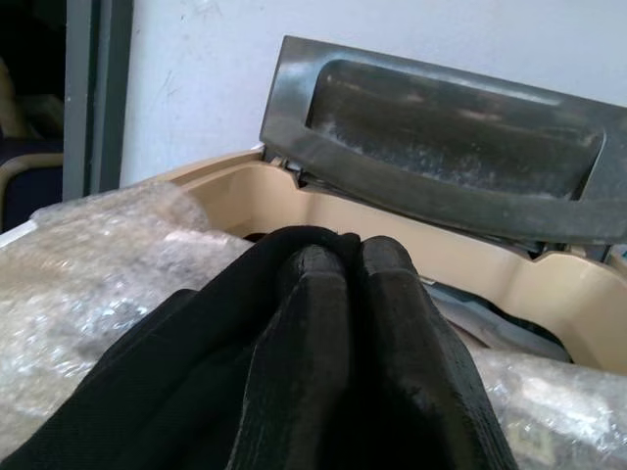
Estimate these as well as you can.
- what is distance of the grey lid near (441, 137) to the camera
Measure in inches. Digits only.
= 18.2
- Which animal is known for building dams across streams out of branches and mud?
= The beaver is known for building dams.
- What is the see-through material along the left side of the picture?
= It is a crinkled sheet of clear plastic that looks like bubble wrap.
- how far away is the grey lid near (441, 137) from the surface at (148, 137)
Measure in inches. Digits only.
= 21.1
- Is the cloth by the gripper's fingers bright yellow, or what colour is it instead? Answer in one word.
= Black
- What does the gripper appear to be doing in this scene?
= It seems to be handling a piece of black fabric near an open container.
